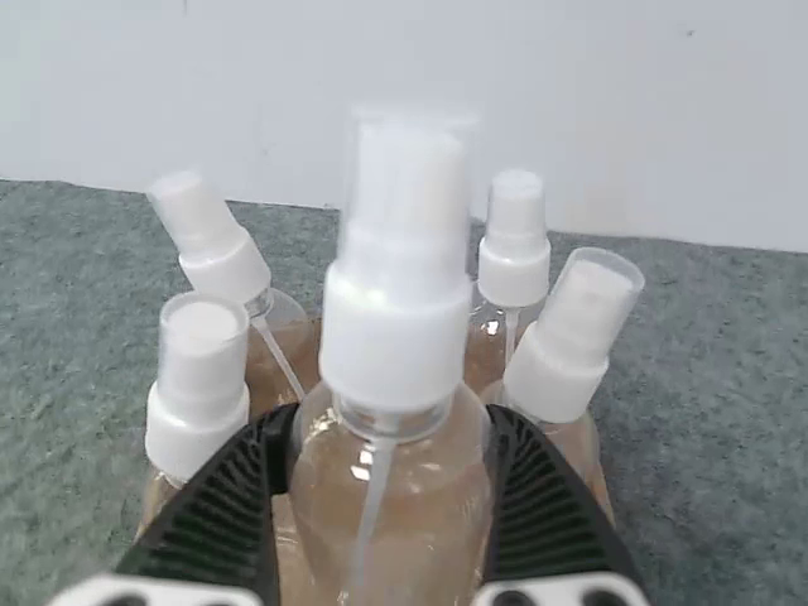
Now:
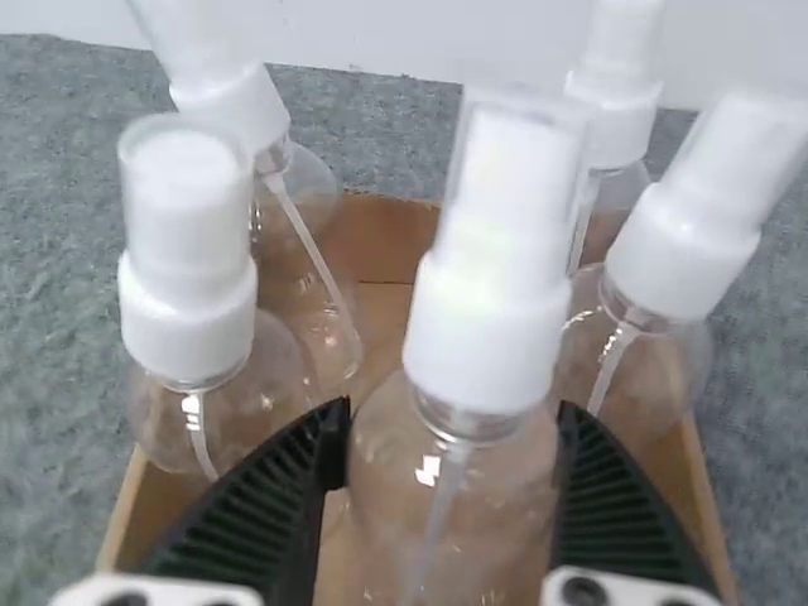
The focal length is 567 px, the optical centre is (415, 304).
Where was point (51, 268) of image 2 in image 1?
[54, 390]
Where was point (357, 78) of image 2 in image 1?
[332, 215]
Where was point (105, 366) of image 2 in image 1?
[100, 479]
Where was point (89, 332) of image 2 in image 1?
[86, 448]
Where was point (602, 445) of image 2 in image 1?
on the gripper
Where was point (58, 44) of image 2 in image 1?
[70, 191]
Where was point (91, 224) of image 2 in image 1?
[92, 349]
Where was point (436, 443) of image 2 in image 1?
moved
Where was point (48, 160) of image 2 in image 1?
[56, 293]
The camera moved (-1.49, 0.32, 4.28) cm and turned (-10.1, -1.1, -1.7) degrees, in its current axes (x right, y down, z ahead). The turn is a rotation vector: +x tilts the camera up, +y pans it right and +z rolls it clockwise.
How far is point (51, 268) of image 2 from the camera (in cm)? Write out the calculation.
Same point in image 1: (54, 390)
Lens distortion: small
With the camera's turn undone = (54, 390) rotated by (10.1, 1.1, 1.7) degrees = (72, 279)
Disparity in x = 72 − 51 = 21 px
Pixels from centre = 72 − 415 = -343 px
Depth = (focal length × move right − pixels from centre × move ahead) ÷ disparity = (567 × (-1.49) − (-343) × 4.28) ÷ 21 = (-844.83 − (-1468.04)) ÷ 21 = 623.21 ÷ 21 = 29.7 cm
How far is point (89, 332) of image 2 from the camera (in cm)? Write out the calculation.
Same point in image 1: (86, 448)
Lens distortion: small
With the camera's turn undone = (86, 448) rotated by (10.1, 1.1, 1.7) degrees = (106, 335)
Disparity in x = 106 − 89 = 17 px
Pixels from centre = 106 − 415 = -309 px
Depth = (focal length × move right − pixels from centre × move ahead) ÷ disparity = (567 × (-1.49) − (-309) × 4.28) ÷ 17 = (-844.83 − (-1322.52)) ÷ 17 = 477.69 ÷ 17 = 28.1 cm
